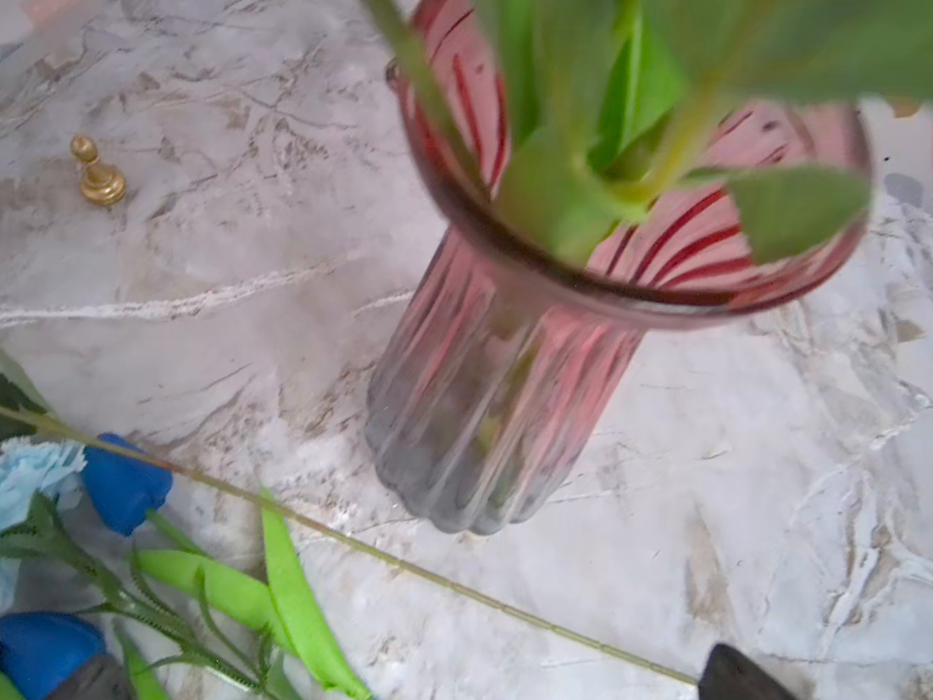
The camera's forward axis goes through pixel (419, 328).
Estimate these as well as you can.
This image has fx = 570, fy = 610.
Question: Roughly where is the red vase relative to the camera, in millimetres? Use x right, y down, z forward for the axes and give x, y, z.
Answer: (28, -3, 157)

